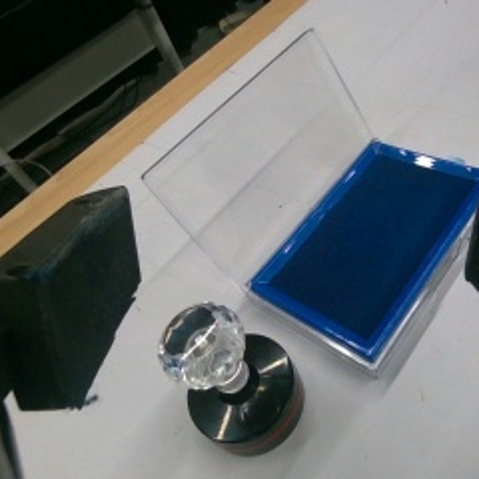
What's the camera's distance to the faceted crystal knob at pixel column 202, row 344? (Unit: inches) 6.4 inches
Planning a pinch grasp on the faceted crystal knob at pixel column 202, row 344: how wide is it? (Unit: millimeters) 33 millimeters
